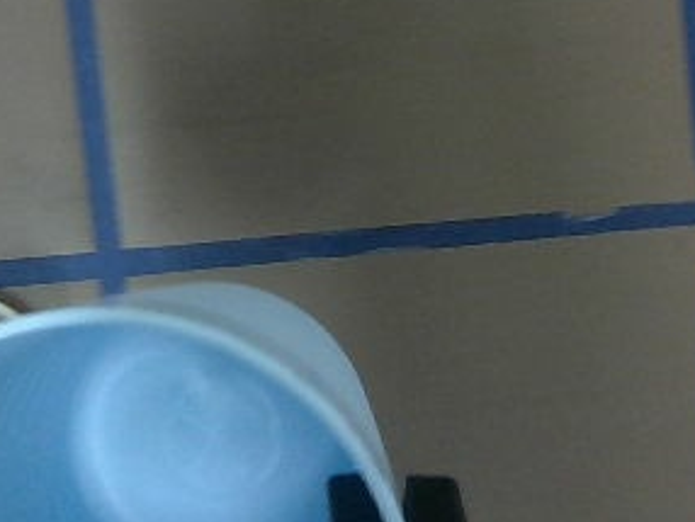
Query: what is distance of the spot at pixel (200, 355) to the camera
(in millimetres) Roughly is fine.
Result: 224mm.
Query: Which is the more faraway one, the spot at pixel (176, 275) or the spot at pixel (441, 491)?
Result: The spot at pixel (176, 275).
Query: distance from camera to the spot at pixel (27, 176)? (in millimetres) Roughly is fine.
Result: 401mm.
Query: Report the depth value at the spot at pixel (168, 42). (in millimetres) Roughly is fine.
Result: 406mm.
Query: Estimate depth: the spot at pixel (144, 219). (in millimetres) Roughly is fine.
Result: 412mm.
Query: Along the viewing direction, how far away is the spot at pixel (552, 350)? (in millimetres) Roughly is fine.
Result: 452mm.
